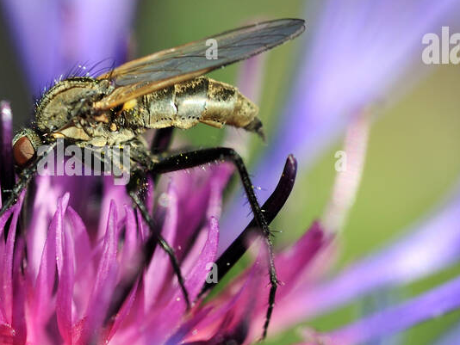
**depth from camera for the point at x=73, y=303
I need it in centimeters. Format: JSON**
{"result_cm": 6.0}

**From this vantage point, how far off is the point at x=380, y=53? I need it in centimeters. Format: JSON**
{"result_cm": 7.7}

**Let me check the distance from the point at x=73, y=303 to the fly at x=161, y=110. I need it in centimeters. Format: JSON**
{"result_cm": 0.8}

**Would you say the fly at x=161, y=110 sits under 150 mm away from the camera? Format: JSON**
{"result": true}

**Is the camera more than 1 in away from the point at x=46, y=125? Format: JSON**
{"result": true}

